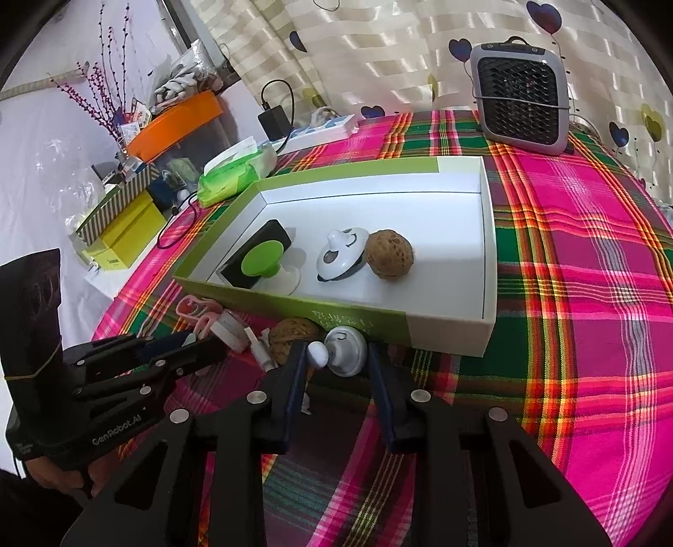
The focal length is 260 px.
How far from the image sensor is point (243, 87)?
1.509 ft

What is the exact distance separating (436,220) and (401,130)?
0.833 ft

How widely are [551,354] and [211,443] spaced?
15.4 cm

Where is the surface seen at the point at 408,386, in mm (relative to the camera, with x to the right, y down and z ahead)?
(26, 37, 84)

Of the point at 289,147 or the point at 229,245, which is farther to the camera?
the point at 289,147

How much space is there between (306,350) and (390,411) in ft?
0.17

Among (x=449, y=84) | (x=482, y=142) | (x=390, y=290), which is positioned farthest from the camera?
(x=449, y=84)

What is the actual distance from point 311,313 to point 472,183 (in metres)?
0.17

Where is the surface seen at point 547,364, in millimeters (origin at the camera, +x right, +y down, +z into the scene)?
(106, 41, 92)

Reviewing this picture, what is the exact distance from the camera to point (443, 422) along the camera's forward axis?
0.06 m

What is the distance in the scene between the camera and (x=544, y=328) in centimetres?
10.4

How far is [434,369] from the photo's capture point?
117mm

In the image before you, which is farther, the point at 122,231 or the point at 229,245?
the point at 122,231

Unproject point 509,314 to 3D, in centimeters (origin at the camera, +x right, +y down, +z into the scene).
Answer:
(9.6, 1.7, 11.9)

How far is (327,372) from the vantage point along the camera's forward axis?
0.14 meters

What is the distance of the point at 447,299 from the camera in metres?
0.14

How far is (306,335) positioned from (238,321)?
53 mm

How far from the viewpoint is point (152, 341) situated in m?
0.15

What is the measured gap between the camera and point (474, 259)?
14.9 cm

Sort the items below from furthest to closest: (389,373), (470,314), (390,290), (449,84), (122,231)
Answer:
(122,231), (449,84), (390,290), (470,314), (389,373)

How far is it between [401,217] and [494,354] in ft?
0.42

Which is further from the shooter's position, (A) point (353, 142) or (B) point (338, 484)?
(A) point (353, 142)

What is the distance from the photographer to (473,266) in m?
0.15
